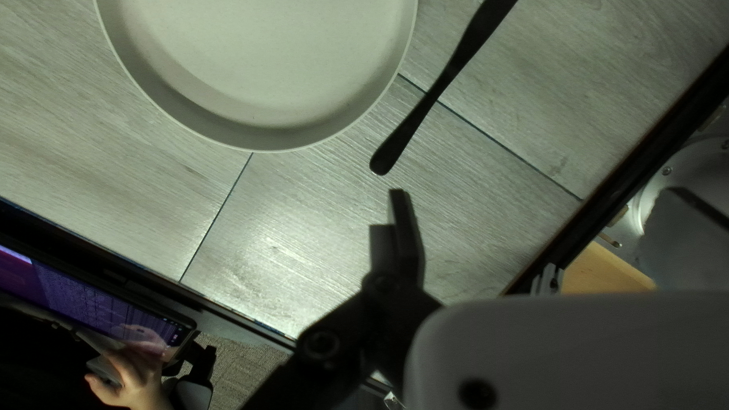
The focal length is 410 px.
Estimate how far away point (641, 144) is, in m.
0.397
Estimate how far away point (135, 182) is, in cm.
40.3
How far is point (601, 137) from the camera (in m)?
0.394
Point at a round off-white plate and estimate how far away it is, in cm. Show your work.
Position in the image: (267, 71)
Edges: (130, 76), (394, 76)
Size in the image = 394 − 130 = 264 px
Physical size ≈ 22.2 cm
Distance from the camera = focal length × physical size ÷ size in the image = 410 × 22.2 ÷ 264 = 34.5 cm
